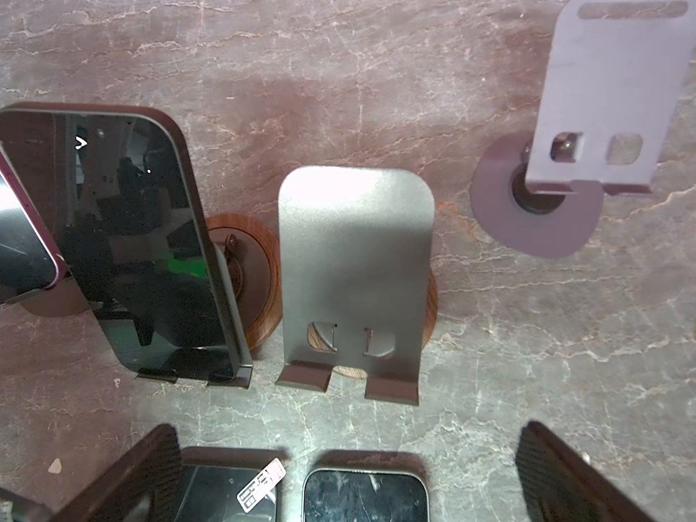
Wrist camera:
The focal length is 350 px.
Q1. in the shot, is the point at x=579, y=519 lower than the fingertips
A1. Yes.

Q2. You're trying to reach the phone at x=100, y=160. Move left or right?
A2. Left, I think.

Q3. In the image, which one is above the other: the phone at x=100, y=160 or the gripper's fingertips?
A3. In the image, the phone at x=100, y=160 is above the gripper's fingertips.

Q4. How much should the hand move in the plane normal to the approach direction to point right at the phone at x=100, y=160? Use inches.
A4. It's 3.5 inches left and 2.1 inches up in the gripper's frame.

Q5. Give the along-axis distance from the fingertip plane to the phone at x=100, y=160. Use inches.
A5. 2.8 inches.

